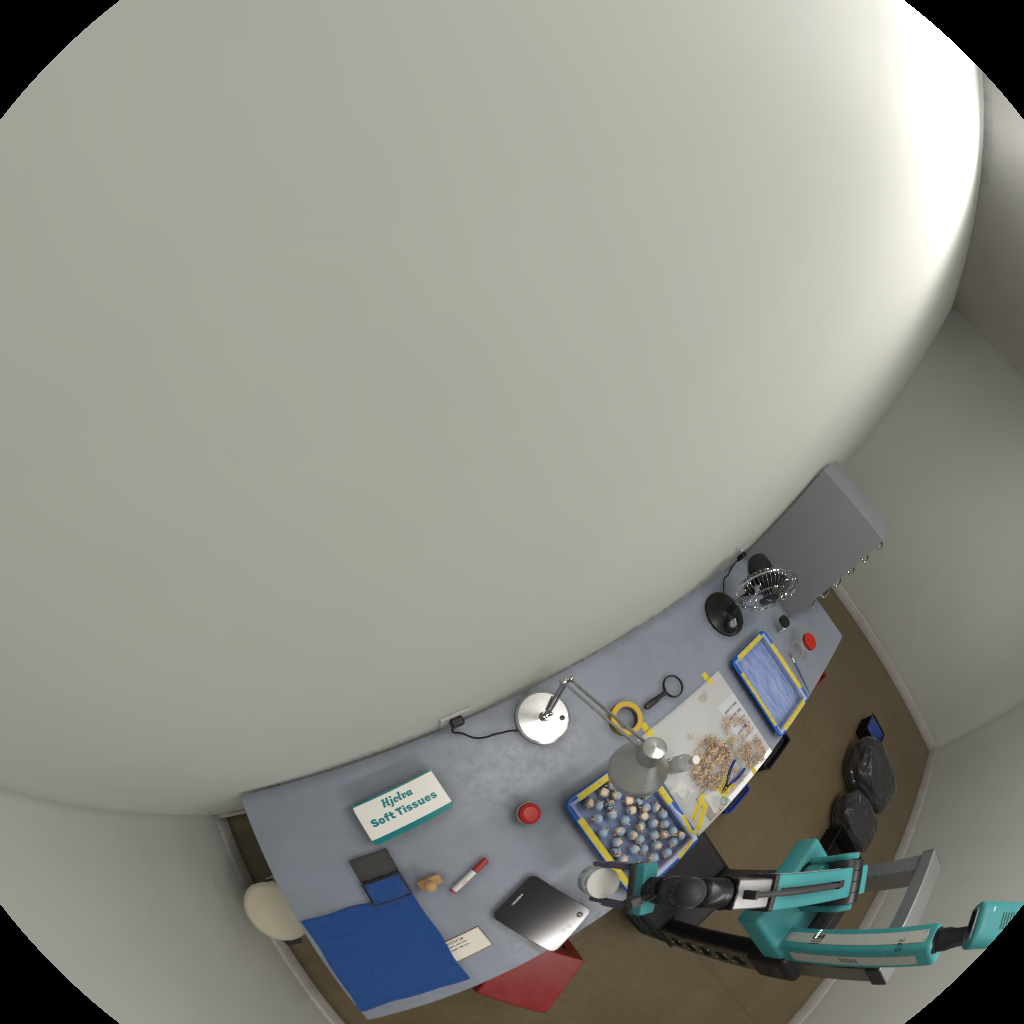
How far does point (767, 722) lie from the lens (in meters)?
1.124

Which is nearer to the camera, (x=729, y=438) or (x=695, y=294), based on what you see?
(x=695, y=294)

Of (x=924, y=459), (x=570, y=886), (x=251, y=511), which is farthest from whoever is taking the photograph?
(x=924, y=459)

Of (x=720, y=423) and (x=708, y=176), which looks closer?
(x=708, y=176)

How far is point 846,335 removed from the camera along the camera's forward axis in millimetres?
367

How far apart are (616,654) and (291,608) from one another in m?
1.193

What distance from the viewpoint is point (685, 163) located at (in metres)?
0.114

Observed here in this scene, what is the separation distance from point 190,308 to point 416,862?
3.722 ft

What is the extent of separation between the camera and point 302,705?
0.364 m

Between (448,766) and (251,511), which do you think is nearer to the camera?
(251,511)

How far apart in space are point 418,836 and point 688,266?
1.168 m

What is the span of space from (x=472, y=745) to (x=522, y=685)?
0.737ft

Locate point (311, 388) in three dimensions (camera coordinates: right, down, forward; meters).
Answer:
(-0.076, -0.047, 0.129)

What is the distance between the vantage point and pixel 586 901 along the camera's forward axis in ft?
2.180

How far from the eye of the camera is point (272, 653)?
252 mm

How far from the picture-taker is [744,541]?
1.320 metres

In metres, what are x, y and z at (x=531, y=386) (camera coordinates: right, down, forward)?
(0.010, -0.063, 0.189)

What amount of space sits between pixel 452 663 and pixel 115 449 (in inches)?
18.49

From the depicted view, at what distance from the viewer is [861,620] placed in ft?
8.507

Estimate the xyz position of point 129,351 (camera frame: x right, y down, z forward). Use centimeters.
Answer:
(-12.4, -5.2, 7.4)

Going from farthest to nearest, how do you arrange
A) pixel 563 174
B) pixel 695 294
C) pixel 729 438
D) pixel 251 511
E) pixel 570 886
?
pixel 570 886, pixel 729 438, pixel 695 294, pixel 251 511, pixel 563 174

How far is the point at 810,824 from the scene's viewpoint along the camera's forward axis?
4.525ft

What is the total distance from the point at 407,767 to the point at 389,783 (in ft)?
0.225
